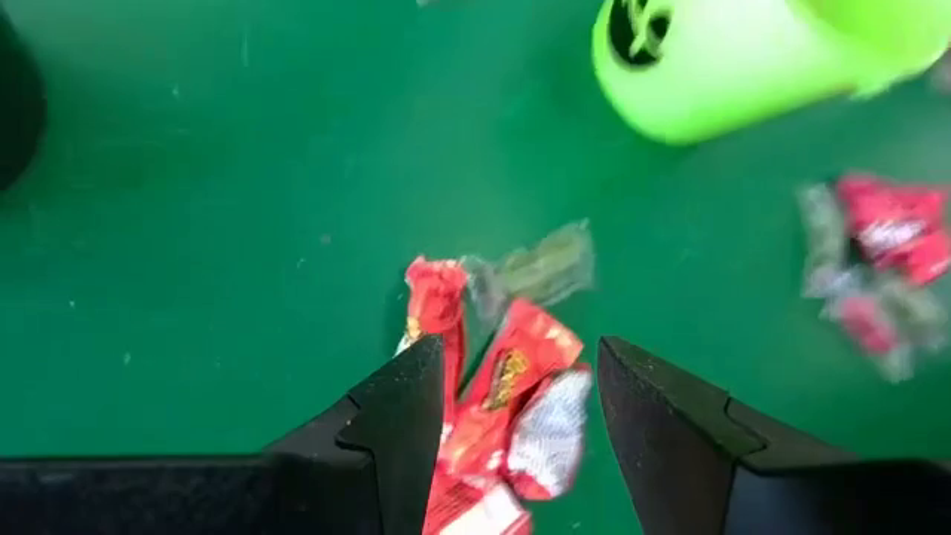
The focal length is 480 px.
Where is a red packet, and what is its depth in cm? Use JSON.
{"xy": [537, 348], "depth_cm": 22.7}
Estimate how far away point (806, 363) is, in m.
0.31
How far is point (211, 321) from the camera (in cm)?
20.1
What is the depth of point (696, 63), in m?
0.23
